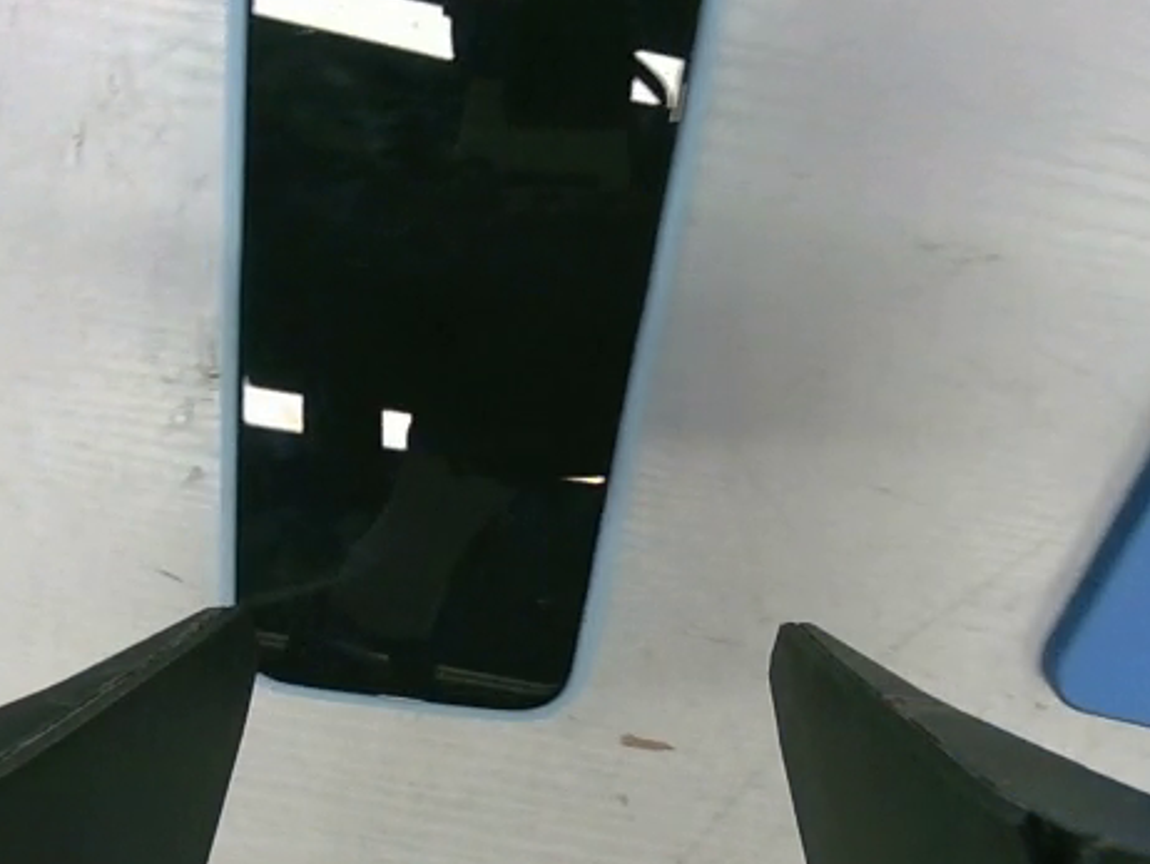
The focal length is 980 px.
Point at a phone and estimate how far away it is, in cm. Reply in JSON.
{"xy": [461, 100], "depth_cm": 16.4}
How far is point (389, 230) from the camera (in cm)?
17.3
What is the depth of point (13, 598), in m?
0.21
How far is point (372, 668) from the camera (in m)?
0.21
